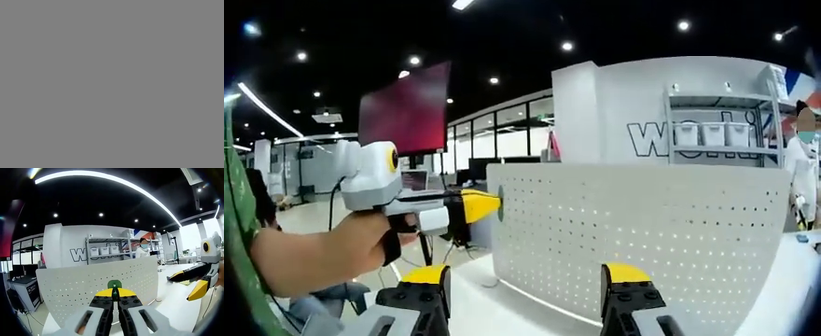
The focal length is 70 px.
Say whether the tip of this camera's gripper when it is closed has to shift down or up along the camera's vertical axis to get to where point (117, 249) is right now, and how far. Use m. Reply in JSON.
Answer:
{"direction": "up", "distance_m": 0.196}

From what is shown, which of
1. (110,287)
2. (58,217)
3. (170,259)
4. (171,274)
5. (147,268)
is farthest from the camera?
(170,259)

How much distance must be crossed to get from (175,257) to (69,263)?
3.305m

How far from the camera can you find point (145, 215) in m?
2.950

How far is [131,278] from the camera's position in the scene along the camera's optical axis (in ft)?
1.179

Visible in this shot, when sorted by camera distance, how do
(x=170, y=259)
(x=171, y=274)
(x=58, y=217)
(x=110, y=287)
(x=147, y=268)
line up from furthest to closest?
(x=170, y=259) → (x=58, y=217) → (x=171, y=274) → (x=147, y=268) → (x=110, y=287)

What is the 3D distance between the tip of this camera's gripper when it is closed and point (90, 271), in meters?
0.177

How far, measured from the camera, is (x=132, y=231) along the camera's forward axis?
9.846 ft

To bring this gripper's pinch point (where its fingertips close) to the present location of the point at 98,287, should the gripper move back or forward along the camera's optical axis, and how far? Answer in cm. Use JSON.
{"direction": "forward", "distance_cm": 15.9}

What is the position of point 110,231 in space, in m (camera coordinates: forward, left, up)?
(3.111, 0.163, 0.963)

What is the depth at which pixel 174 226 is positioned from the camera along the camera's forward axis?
383.0cm

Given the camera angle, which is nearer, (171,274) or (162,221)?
(171,274)

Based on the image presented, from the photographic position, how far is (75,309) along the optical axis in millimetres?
221

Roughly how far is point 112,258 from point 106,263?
2.692 metres

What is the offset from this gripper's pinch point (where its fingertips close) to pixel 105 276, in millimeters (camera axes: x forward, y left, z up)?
(177, 32, -43)

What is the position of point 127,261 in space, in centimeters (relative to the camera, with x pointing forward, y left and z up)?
(35.8, -6.7, -3.7)

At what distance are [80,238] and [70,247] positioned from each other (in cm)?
49.8

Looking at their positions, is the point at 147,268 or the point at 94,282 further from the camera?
the point at 147,268

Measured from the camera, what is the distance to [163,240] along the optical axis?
4938 millimetres

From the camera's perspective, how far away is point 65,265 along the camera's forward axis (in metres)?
2.146

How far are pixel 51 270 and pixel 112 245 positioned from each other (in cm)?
290.1

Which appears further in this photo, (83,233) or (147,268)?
(83,233)

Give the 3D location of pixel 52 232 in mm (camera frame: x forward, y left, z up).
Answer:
(1788, 2108, 710)

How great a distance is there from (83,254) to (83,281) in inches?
96.19

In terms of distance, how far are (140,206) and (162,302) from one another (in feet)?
10.116

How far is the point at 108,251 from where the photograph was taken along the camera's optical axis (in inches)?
92.83

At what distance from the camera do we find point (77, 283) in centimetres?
24.8
